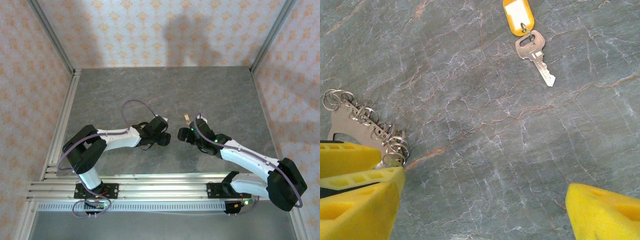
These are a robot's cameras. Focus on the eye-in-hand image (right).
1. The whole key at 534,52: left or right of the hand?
right
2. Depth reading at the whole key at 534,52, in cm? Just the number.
17
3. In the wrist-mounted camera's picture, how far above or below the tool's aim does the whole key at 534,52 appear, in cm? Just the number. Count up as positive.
5
